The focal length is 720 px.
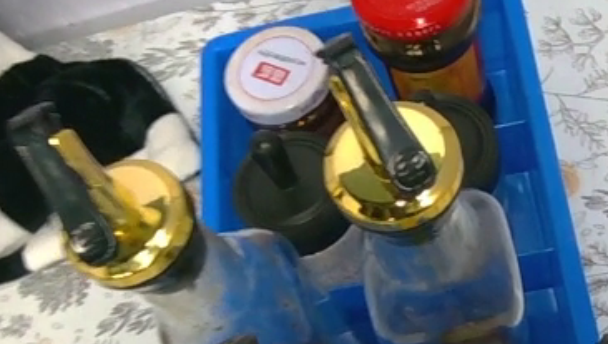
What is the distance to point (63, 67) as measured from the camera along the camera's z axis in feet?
1.95

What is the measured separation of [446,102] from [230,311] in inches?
7.02

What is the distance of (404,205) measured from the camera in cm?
17.5

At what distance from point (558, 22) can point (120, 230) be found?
41.2cm

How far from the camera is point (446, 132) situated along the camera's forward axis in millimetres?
175

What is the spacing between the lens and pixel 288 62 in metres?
0.43

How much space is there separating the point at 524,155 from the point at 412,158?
277 millimetres

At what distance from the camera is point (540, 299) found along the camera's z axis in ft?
1.23

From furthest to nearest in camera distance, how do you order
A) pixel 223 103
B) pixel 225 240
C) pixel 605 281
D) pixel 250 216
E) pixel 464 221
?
pixel 223 103 > pixel 605 281 > pixel 250 216 > pixel 225 240 > pixel 464 221

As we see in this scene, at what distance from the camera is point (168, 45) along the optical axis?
0.61 metres

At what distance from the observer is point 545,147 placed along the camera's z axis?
370 millimetres

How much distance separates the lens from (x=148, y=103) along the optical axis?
56.5 centimetres

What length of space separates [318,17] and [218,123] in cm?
9.0

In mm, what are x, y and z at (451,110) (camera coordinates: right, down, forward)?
(73, -30, 355)

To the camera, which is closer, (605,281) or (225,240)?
(225,240)

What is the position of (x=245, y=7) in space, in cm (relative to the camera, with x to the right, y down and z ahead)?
(-4.3, -12.8, 60.3)

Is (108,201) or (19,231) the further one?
(19,231)

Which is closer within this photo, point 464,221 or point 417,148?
point 417,148

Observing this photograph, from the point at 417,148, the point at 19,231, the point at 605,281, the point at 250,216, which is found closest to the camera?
the point at 417,148

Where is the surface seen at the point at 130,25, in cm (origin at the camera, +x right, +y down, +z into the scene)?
(-13.6, -11.6, 63.2)

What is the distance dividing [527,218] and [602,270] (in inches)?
2.49

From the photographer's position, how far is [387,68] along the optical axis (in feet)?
1.35

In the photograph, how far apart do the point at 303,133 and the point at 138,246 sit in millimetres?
199
